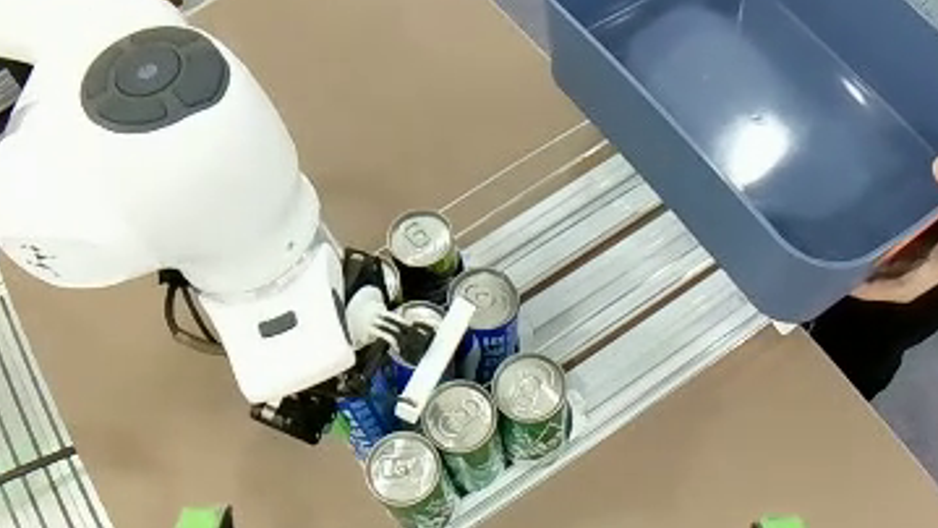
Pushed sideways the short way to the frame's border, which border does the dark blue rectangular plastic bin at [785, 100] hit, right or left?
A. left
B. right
B
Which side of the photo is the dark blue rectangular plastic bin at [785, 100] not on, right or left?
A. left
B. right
A
